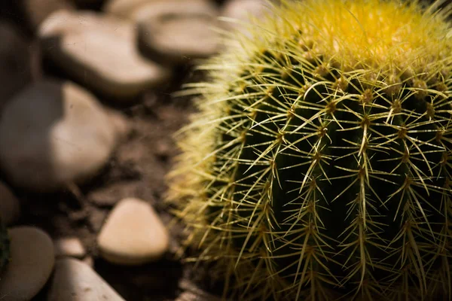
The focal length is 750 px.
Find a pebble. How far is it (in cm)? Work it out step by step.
Position in the image: (100, 54)
Endpoints: (43, 22), (159, 86)
Span in the image = sqrt((159 - 43)^2 + (86 - 22)^2) = 132 px
True span ≈ 9.0 cm
Depth = focal length * true span / span in the image = 750 * 9.0 / 132 = 51.1 cm
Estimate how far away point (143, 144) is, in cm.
49.9
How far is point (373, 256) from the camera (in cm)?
36.6
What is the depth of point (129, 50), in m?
0.53
